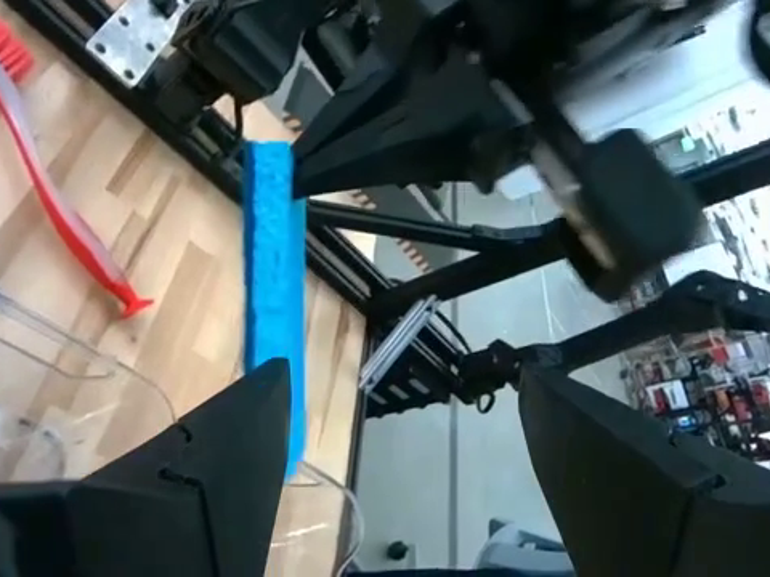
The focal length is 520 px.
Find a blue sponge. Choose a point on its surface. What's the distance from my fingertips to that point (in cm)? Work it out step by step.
Where the fingertips would meet: at (413, 384), depth ≈ 11.0 cm
Blue sponge: at (273, 213), depth ≈ 16.2 cm
Forward = object depth − fingertip depth = 16.2 − 11.0 = 5.2 cm
Right of the fingertips ≈ -3.9 cm
Down from the fingertips ≈ -4.4 cm
Total distance = √(forward² + right² + down²) = √(5.2² + (-3.9)² + (-4.4)²) = 7.8 cm
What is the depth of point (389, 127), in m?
0.176
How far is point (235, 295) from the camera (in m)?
0.533
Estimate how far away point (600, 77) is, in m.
0.174
